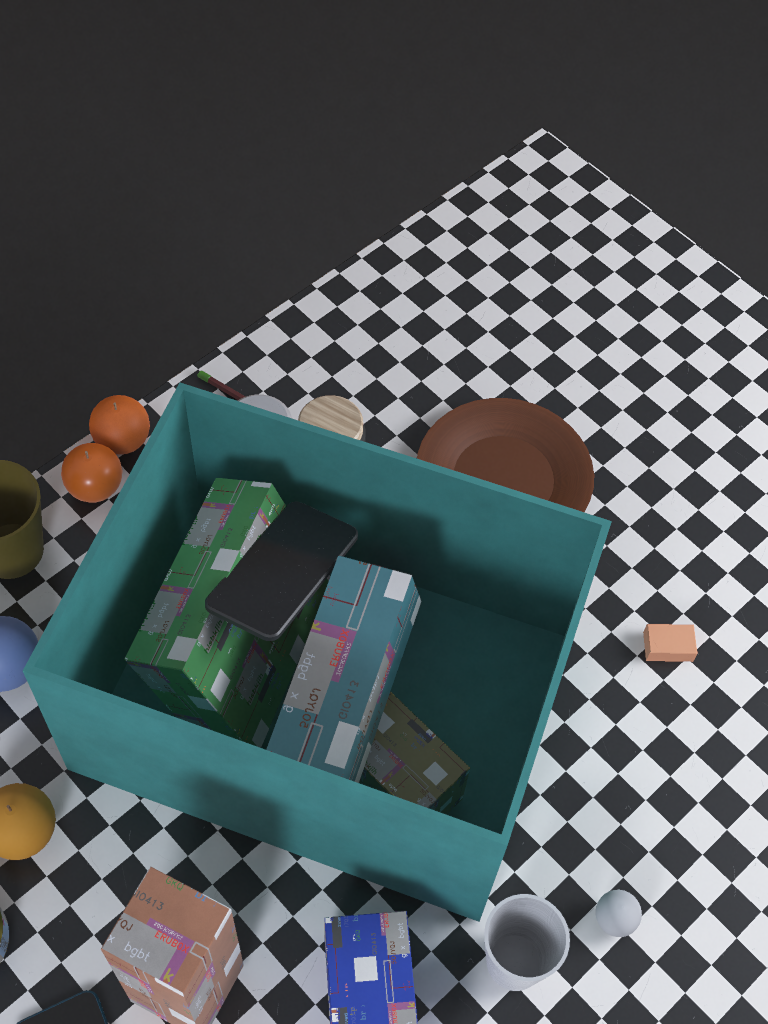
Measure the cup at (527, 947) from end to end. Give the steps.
True size ≈ 7.3 cm
Opposite edges: (522, 894), (531, 985)
Size in the image = √((531 - 522)² + (985 - 894)²) = 91 px
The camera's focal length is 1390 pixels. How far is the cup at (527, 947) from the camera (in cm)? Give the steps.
Distance = focal length × true size / size in the image = 1390 × 7.3 / 91 = 111.5 cm
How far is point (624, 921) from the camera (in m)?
1.192
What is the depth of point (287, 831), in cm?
120.0
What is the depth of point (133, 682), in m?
1.325
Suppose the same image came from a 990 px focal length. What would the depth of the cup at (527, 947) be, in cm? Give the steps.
Distance = focal length × true size / size in the image = 990 × 7.3 / 91 = 79.4 cm
